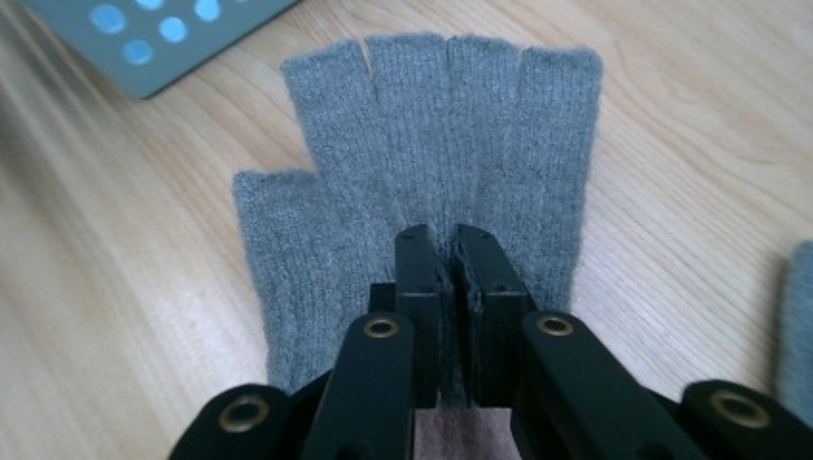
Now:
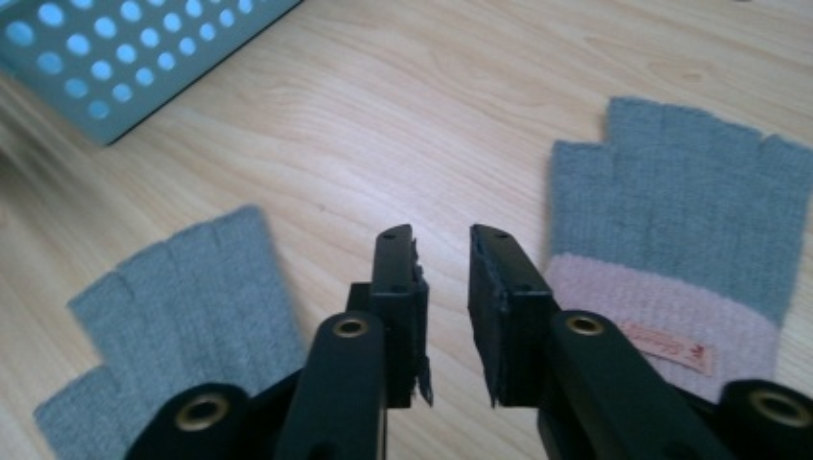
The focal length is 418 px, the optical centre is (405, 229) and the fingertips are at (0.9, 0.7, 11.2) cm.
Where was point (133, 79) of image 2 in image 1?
[191, 12]
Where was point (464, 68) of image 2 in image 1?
[663, 79]
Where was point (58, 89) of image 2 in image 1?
[82, 19]
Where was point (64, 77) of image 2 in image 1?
[91, 3]
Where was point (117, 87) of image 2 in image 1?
[168, 21]
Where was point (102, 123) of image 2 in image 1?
[140, 70]
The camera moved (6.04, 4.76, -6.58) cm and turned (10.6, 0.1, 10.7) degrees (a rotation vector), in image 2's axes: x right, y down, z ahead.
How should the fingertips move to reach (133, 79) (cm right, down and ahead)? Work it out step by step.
Same point in image 1: (191, 12)
Lens distortion: small
Without the rotation = (191, 12) rotated by (-10.6, -0.1, -10.7) degrees = (177, 141)
Shift in y = 141 - 79 = 62 px
Pixels from centre = 141 - 229 = -88 px
Depth = (focal length · move down - pixels from centre · move ahead) / shift = (418 · 4.76 - (-88) · (-6.58)) / 62 = (1989.68 - 579.04) / 62 = 1410.64 / 62 = 22.8 cm
Right of the camera ≈ -15.1 cm
Down from the camera ≈ -8.2 cm
Offset = (right, down, depth) - fingertips = (-15.1, -8.2, 22.8) - (0.9, 0.7, 11.2) = (-16.0, -8.9, 11.6) cm
Would the fingertips close on that exact spot? no
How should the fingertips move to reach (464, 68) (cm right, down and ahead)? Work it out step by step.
Same point in image 1: (663, 79)
Lens distortion: small
Without the rotation = (663, 79) rotated by (-10.6, -0.1, -10.7) degrees = (624, 120)
Shift in x = 624 - 464 = 160 px
Pixels from centre = 624 - 405 = 219 px
Depth = (focal length · move right - pixels from centre · move ahead) / shift = (418 · 6.04 - 219 · (-6.58)) / 160 = (2524.72 - (-1441.02)) / 160 = 3965.74 / 160 = 24.8 cm
Right of the camera = (x - centre x) · depth / focal length = (464 - 405) · 24.8 / 418 = 3.5 cm
Down from the camera = (y - centre y) · depth / focal length = (68 - 229) · 24.8 / 418 = -9.6 cm
Offset = (right, down, depth) - fingertips = (3.5, -9.6, 24.8) - (0.9, 0.7, 11.2) = (2.6, -10.3, 13.6) cm
Would the fingertips close on that exact spot? no
